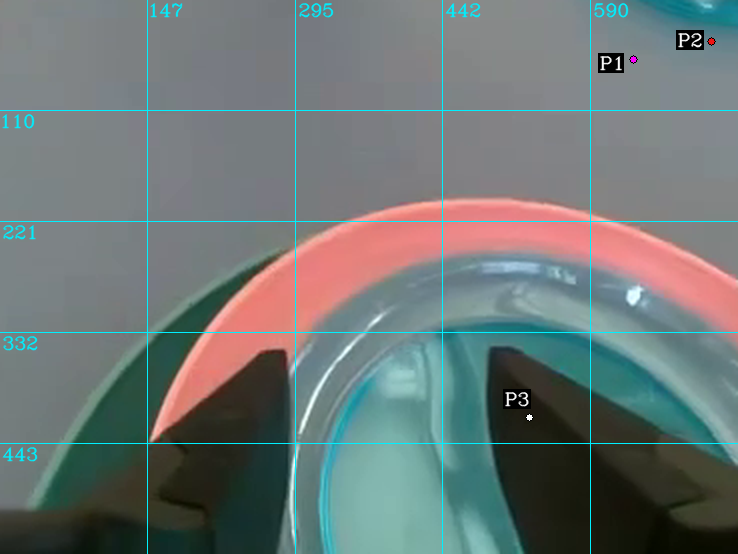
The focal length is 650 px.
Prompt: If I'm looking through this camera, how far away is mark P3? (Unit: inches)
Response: 3.5 inches

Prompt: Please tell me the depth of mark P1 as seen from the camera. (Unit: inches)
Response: 14.3 inches

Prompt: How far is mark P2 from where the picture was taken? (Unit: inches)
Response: 15.0 inches

